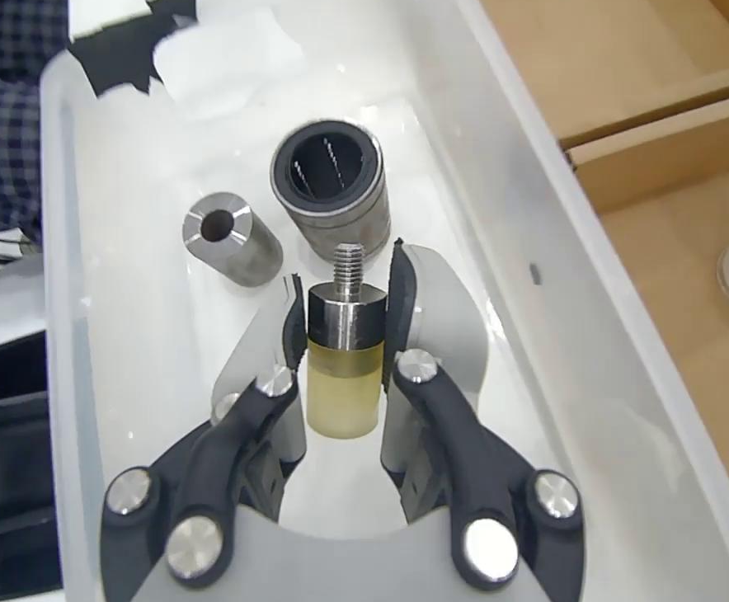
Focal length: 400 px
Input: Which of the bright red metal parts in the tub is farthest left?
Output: None are red; the leftmost metal part is silver.
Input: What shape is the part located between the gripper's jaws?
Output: It is a cylinder with a narrower threaded rod sticking out of its top.
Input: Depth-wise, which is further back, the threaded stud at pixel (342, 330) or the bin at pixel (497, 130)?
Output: The bin
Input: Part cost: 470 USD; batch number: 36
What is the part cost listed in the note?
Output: The listed part cost is 470 USD.
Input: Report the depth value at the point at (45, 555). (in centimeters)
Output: 48.3 cm
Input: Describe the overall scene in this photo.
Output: A grey and black two-fingered gripper reaches into a whitish plastic tub, with a part that has a metal top and a yellowish base between its fingers. Two hollow metal cylinders stand farther back in the tub, one of them lined with black. Brown cardboard-like boxes are visible to the right of the tub.
